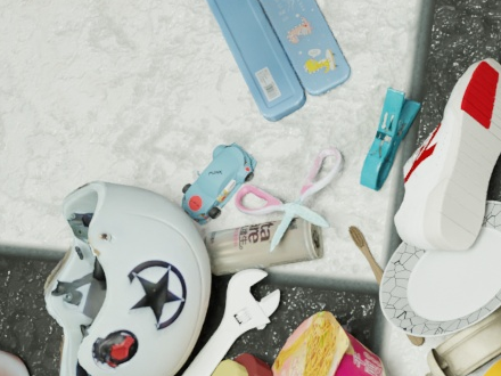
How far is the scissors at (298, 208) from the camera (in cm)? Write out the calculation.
Edges: (233, 203), (342, 156)
Physical span across the view ≈ 14.0 cm
Span in pixels = √((342 − 233)² + (203 − 156)²) = 119 px
Focal length ≈ 1040 px
Distance from the camera = focal length × physical span ÷ span in pixels = 1040 × 14.0 ÷ 119 = 122.4 cm
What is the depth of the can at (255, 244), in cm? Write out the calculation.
Edges: (209, 254), (321, 235)
Physical span across the view ≈ 13.5 cm
Span in pixels = √((321 − 209)² + (254 − 235)²) = 114 px
Distance from the camera = focal length × physical span ÷ span in pixels = 1040 × 13.5 ÷ 114 = 123.2 cm
